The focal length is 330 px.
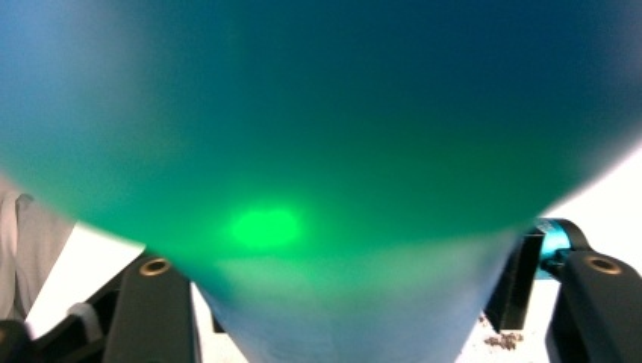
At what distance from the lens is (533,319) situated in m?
0.147

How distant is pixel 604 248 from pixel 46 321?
0.950ft

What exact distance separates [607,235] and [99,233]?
0.290 meters

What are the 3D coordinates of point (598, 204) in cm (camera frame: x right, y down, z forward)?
(15.5, 1.3, 18.1)

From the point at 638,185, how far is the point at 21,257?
1.636ft

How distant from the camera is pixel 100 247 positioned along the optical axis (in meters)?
0.198

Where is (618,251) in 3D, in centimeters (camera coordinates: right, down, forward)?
(14.9, 3.5, 16.3)

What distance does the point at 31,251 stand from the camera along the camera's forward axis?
326 mm

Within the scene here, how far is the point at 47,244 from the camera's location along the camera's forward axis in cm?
33.1

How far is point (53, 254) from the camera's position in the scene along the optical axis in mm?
327

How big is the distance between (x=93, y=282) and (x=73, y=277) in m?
0.014

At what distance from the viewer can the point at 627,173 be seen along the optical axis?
192mm

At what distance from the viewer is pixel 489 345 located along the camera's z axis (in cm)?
14.2

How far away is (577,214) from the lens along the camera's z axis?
179 millimetres

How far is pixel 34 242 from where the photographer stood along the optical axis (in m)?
0.331

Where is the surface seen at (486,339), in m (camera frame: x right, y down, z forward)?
(0.074, 0.069, 0.144)
